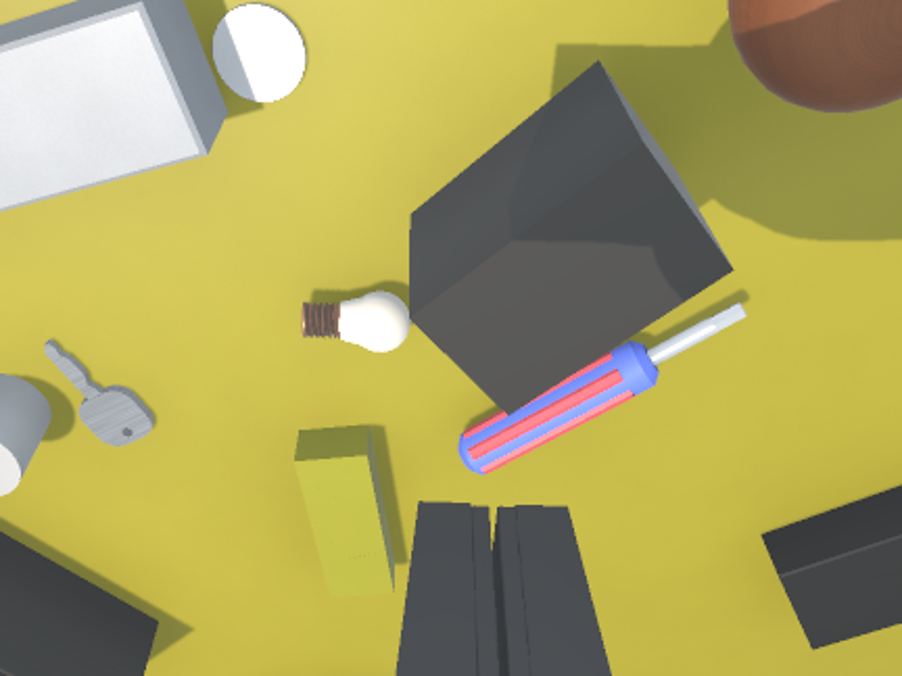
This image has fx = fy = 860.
Sideways move to line up with the ball located at (x=859, y=15), please. Answer in a sentence.
Answer: For the fingers to line up with the ball located at (x=859, y=15), the hand should shift 7.8 cm to the right.
how much to nudge the hand left or right for the key located at (x=103, y=403)
Answer in a sentence.
Answer: The sideways correction needed to align the end effector with the key located at (x=103, y=403) is 12.4 cm to the left.
Tell me if the tool tip is pointed at the block located at (x=556, y=245) with no more than 1 cm of miss.
Answer: no
Which way is the bulb located at (x=360, y=322) from the fingertips, left or right, and how far? Answer in a sentence.
Answer: The arm's lateral step to align the jaws with the bulb located at (x=360, y=322) is 3.1 cm to the left.
How far must the jaws travel forward to reach the level of the key located at (x=103, y=403)? Answer in a sentence.
Answer: The approach-axis offset between the TCP and the key located at (x=103, y=403) is 16.0 cm.
